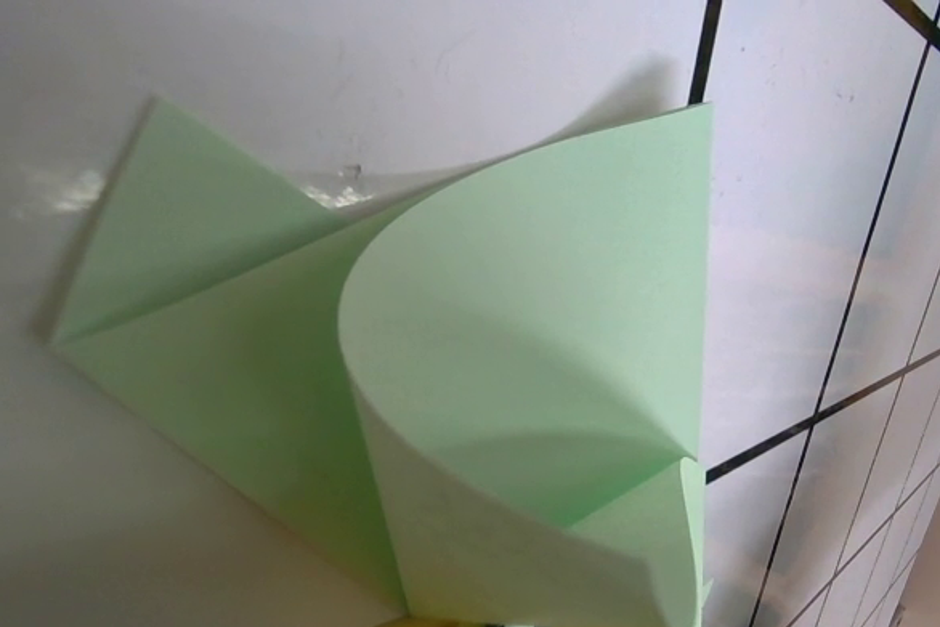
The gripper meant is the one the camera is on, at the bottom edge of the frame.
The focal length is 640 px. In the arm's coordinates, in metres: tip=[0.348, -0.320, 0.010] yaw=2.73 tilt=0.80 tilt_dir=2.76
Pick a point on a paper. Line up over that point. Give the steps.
Paper: at (490, 453)
Where the gripper would land: (498, 606)
Error right in the picture ≈ -0.004 m
Error up in the picture ≈ 0.029 m
Picture right, in the arm's axes = (cos(yaw), sin(yaw)) = (cos(2.73), sin(2.73)) = (-0.916, 0.400)
Picture up, in the arm's axes = (-sin(yaw), cos(yaw)) = (-0.400, -0.916)
Move = error right × picture right + error up × picture up = -0.004 × (-0.916, 0.400) + 0.029 × (-0.400, -0.916) = (-0.008, -0.028) m
New position = tip + move = (0.348, -0.320) + (-0.008, -0.028) = (0.340, -0.348) m
Length of the move = √((-0.008)² + (-0.028)²) = 0.029 m
Lined up before the move (within 0.02 m)? 0.029 ≥ 0.02, so no
